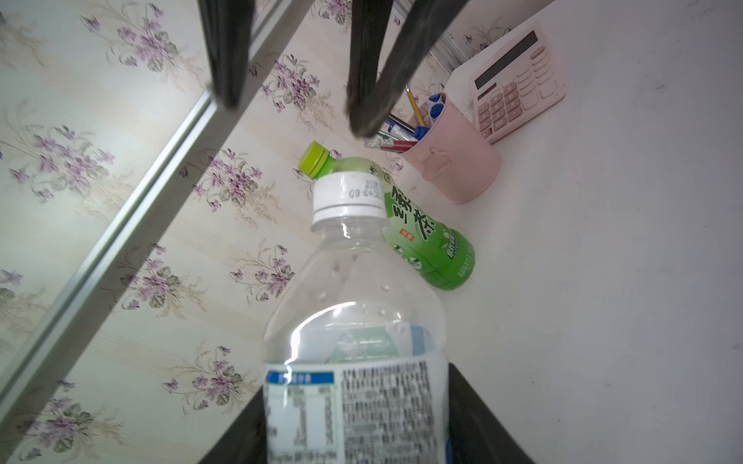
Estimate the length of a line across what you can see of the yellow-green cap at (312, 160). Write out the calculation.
Physical span ≈ 2.9 cm
Edges: (304, 173), (322, 146)
Apparent span = sqrt((322 - 304)^2 + (173 - 146)^2) = 32 px
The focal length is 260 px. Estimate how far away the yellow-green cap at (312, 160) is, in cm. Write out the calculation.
Distance = focal length * physical span / apparent span = 260 * 2.9 / 32 = 23.6 cm
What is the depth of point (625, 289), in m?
0.185
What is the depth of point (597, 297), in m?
0.196
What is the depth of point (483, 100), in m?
0.426
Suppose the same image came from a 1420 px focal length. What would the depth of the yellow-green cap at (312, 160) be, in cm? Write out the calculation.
Distance = focal length * physical span / apparent span = 1420 * 2.9 / 32 = 128.7 cm
